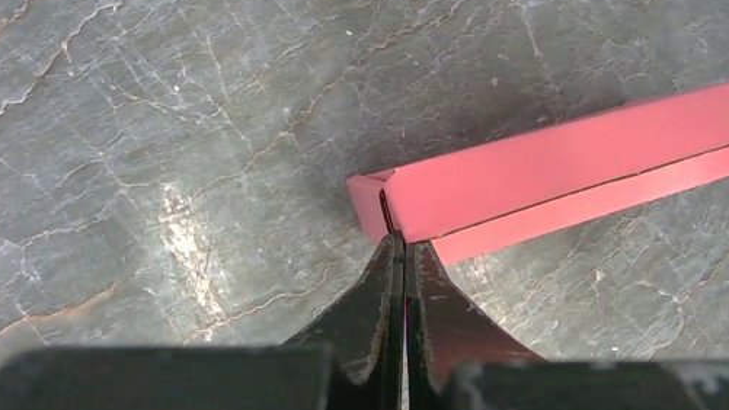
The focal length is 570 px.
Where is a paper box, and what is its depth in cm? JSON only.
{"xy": [483, 198], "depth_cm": 14.8}
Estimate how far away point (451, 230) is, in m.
0.143
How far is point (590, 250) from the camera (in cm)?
24.9
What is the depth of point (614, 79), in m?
0.249
